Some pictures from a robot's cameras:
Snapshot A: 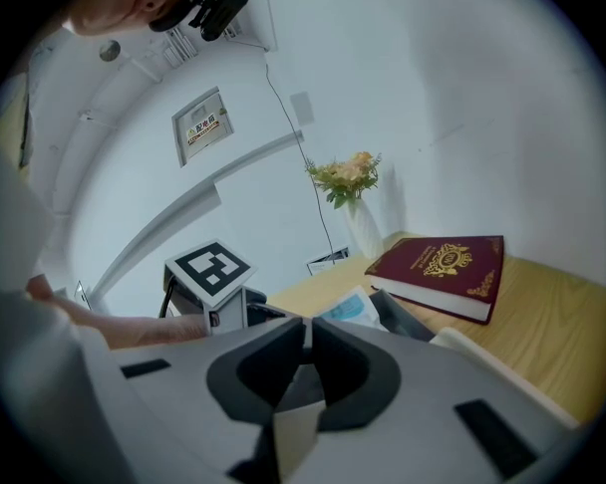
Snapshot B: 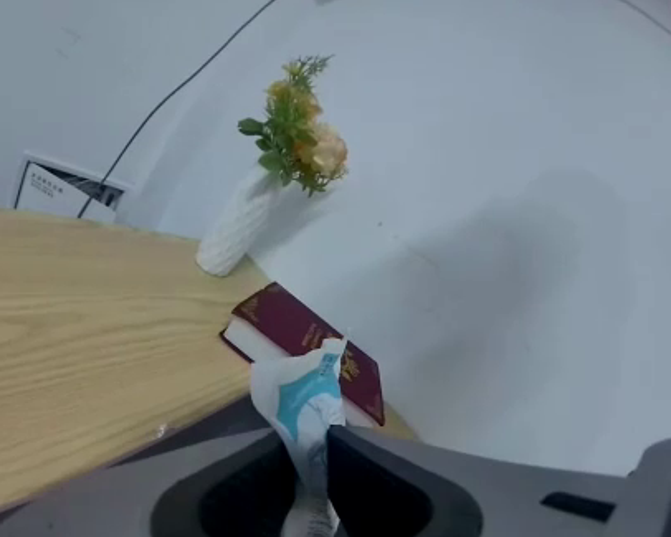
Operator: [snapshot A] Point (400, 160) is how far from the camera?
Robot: Somewhere near 34.4 centimeters.
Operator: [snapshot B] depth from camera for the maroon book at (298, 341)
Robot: Approximately 28.5 centimeters.
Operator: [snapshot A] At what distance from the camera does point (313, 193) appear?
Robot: It's roughly 91.0 centimeters from the lens.
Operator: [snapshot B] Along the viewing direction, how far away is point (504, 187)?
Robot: Roughly 40.0 centimeters.
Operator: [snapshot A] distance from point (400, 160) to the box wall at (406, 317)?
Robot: Around 39.9 centimeters.
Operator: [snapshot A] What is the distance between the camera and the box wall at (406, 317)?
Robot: Estimated at 14.4 centimeters.
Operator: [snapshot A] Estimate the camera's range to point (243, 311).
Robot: Its depth is about 10.1 centimeters.
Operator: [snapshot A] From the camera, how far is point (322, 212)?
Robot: It's 92.5 centimeters away.
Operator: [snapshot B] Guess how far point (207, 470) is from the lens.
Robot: Roughly 5.3 centimeters from the viewpoint.
